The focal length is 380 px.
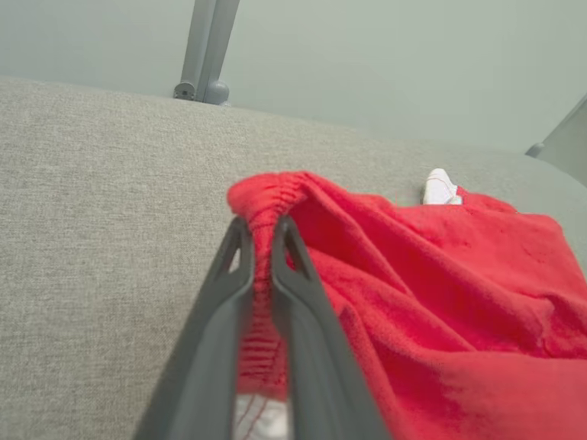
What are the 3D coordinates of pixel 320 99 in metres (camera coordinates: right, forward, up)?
(0.055, 0.749, 0.244)

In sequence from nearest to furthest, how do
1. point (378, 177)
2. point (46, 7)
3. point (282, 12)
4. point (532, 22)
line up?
point (378, 177) → point (46, 7) → point (282, 12) → point (532, 22)

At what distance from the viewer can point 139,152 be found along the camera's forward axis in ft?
0.777

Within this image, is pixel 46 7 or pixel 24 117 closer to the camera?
pixel 24 117

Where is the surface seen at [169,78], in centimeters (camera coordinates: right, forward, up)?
(-20.8, 59.9, 24.2)

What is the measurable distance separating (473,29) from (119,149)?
0.770 metres

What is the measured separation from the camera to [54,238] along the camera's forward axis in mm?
167

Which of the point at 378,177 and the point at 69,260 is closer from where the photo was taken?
the point at 69,260

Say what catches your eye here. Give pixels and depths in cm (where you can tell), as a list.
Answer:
- red elastic [265, 210]
- metal post [212, 19]: 56.1 cm

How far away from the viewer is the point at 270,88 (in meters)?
0.694

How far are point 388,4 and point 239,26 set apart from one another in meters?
0.267

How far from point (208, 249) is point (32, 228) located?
8.7cm

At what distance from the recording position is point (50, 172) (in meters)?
0.194

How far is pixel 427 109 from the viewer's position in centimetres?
86.6

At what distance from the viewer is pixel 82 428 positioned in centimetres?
12.3

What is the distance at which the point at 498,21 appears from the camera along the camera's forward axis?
29.78 inches

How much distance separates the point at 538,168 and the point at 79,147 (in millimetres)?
570

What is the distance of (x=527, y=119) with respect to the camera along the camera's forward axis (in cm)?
100.1
